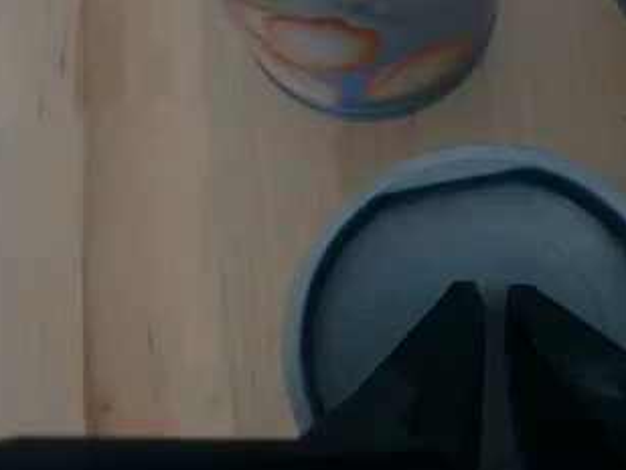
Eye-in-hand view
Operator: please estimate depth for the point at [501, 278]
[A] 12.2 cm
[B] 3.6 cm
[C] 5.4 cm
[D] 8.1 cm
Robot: A
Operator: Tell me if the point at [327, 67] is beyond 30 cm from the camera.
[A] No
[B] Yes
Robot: A
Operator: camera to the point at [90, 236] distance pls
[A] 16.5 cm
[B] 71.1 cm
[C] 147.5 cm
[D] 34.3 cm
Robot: D
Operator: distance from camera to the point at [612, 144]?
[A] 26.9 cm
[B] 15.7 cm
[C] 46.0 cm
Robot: B
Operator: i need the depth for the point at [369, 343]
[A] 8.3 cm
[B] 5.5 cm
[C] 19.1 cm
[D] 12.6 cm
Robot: D
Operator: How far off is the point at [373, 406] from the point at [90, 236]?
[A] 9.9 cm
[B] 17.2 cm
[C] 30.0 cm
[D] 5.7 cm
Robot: C
